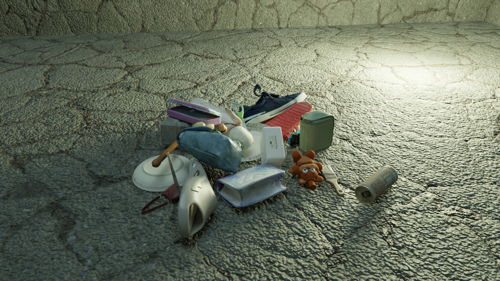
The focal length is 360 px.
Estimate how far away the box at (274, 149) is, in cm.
104.8
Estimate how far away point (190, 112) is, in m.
1.135
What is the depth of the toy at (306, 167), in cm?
99.8
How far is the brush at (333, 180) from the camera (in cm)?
99.7
